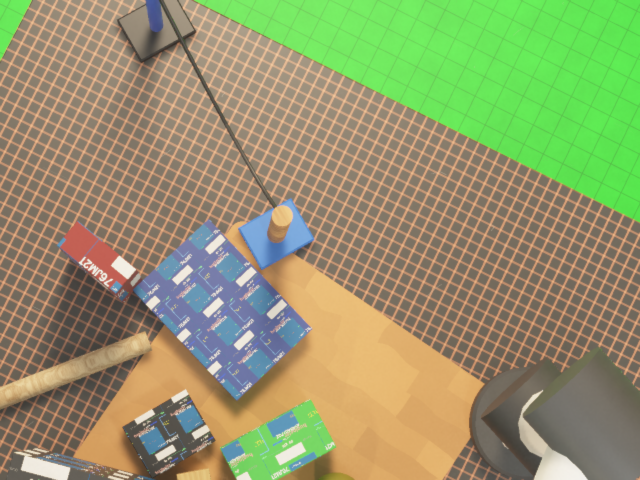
- camera range to the book at <222, 309>: 234 centimetres
- viewer distance to the box at <279, 445>: 227 centimetres
- point <349, 137> depth: 240 centimetres
